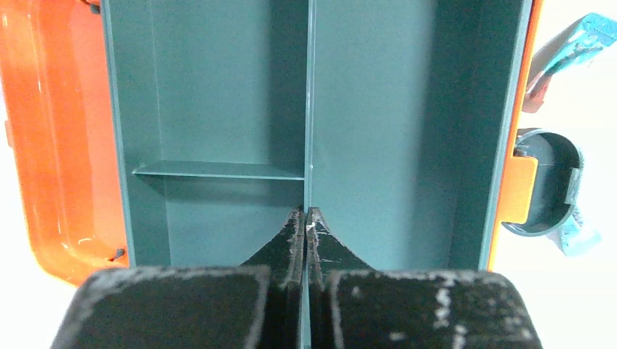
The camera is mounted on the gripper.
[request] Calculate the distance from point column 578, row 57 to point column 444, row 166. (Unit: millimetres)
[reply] 139 mm
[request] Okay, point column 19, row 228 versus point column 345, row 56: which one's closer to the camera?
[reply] Point column 345, row 56
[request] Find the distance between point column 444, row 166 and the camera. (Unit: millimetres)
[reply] 158 mm
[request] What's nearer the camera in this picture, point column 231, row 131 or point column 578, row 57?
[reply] Point column 231, row 131
